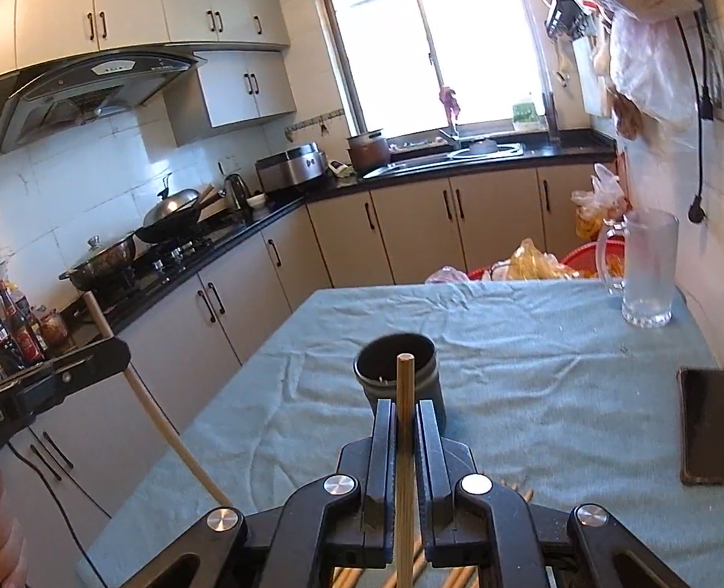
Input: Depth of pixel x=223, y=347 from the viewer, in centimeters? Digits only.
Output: 131.8
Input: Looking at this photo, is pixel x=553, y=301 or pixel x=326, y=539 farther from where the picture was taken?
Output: pixel x=553, y=301
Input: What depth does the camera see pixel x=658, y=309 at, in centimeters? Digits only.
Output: 39.5
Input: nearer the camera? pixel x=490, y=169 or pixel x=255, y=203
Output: pixel x=490, y=169
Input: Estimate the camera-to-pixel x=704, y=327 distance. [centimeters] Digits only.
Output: 49.9
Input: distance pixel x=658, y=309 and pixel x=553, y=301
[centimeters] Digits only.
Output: 17.3
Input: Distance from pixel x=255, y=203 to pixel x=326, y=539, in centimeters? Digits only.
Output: 200.5
